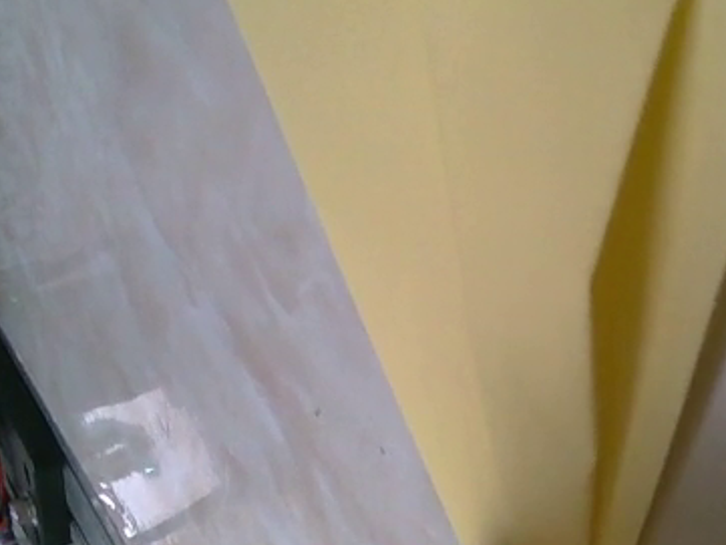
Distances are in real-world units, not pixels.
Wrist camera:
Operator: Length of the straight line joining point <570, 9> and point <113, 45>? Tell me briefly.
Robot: About 11.4 centimetres.
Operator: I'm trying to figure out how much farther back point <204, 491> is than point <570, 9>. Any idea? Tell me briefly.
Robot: 10.9 centimetres, approximately.
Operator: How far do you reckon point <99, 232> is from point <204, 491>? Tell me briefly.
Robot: They're about 6.5 centimetres apart.
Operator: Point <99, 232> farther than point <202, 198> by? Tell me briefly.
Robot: By about 5.4 centimetres.
